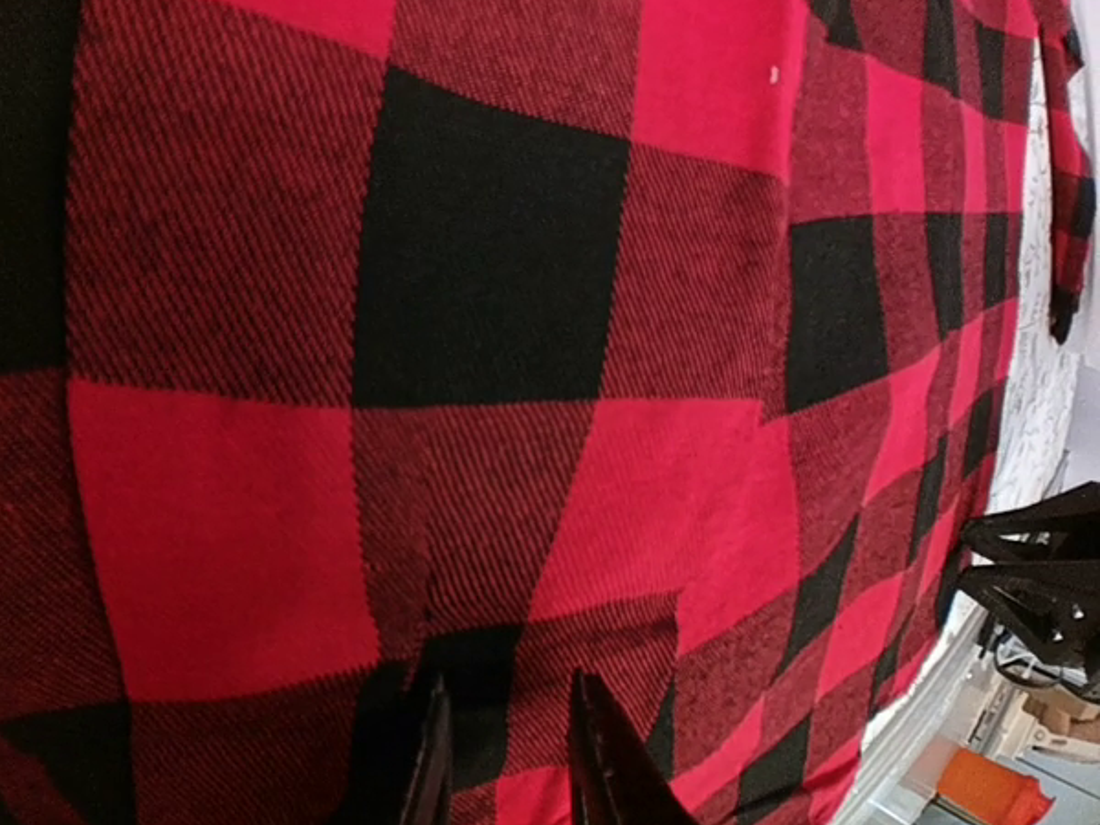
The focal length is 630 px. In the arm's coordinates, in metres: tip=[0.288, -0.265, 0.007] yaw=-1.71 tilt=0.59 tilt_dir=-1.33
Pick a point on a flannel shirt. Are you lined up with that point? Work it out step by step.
Flannel shirt: at (486, 321)
Going straight down, the gripper lands at: (509, 698)
Error right in the image ≈ -0.003 m
Error up in the image ≈ 0.061 m
Image right, in the arm's axes = (cos(yaw), sin(yaw)) = (cos(-1.71), sin(-1.71)) = (-0.139, -0.990)
Image up, in the arm's axes = (-sin(yaw), cos(yaw)) = (0.990, -0.139)
Move = error right × image right + error up × image up = -0.003 × (-0.139, -0.990) + 0.061 × (0.990, -0.139) = (0.061, -0.006) m
Goal = tip + move = (0.288, -0.265) + (0.061, -0.006) = (0.349, -0.271) m
Length of the move = √(0.061² + (-0.006)²) = 0.061 m
Lined up (within 0.02 m)? 0.061 ≥ 0.02, so no
